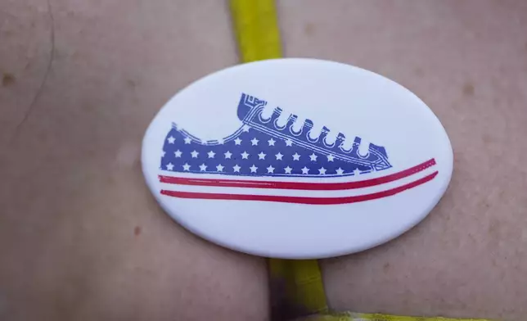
the oval white pin at (296,157) long side (cm) = 6.9
